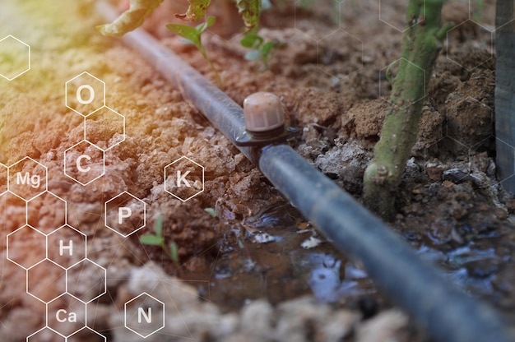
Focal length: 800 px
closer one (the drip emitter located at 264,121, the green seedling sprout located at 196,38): drip emitter
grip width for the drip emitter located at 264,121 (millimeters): 28
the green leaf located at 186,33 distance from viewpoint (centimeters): 52.7
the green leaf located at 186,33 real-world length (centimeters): 2.6
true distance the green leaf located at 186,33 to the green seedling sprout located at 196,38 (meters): 0.009
